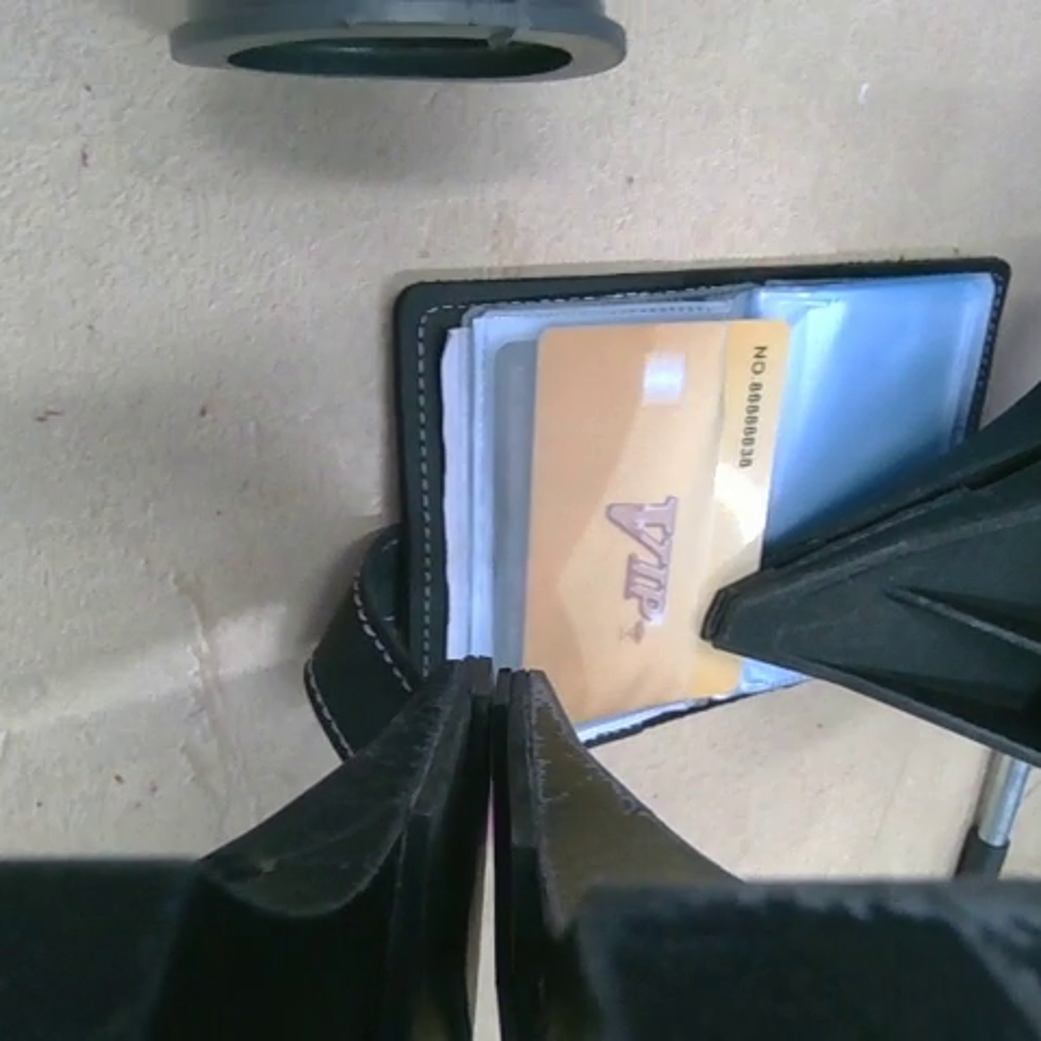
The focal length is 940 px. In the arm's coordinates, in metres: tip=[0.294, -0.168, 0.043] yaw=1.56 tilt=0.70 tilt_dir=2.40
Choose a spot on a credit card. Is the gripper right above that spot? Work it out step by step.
Credit card: pixel (619, 499)
Spot straight below the gripper: (424, 616)
Gap right in the picture ≈ 0.041 m
Gap up in the picture ≈ 0.017 m
Picture right, in the arm's axes = (cos(yaw), sin(yaw)) = (cos(1.56), sin(1.56)) = (0.011, 1.000)
Picture up, in the arm's axes = (-sin(yaw), cos(yaw)) = (-1.000, 0.011)
Move = gap right × picture right + gap up × picture up = 0.041 × (0.011, 1.000) + 0.017 × (-1.000, 0.011) = (-0.017, 0.041) m
New position = tip + move = (0.294, -0.168) + (-0.017, 0.041) = (0.277, -0.127) m
Distance to move = √((-0.017)² + 0.041²) = 0.044 m
Lined up (within 0.02 m)? 0.044 ≥ 0.02, so no
